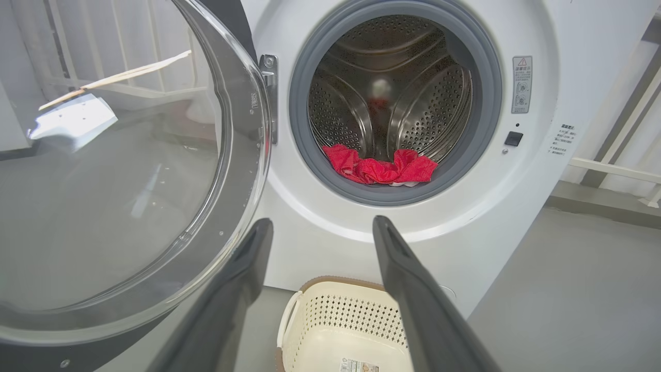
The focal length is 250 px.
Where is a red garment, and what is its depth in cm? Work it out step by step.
Pixel: (411, 168)
Endpoints: (330, 162), (433, 170)
Size in pixels = sqrt((433 - 330)**2 + (170 - 162)**2) = 103 px
Physical size ~ 21.1 cm
Distance = focal length * physical size / size in pixels = 250 * 21.1 / 103 = 51.2 cm
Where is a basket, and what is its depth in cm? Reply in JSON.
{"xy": [341, 331], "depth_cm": 59.8}
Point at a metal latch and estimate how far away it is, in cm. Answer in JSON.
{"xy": [269, 60], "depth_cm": 42.9}
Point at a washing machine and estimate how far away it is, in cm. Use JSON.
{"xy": [297, 68], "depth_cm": 43.4}
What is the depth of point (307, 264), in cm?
64.6
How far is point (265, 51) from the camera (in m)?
0.43
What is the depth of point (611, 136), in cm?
123.5
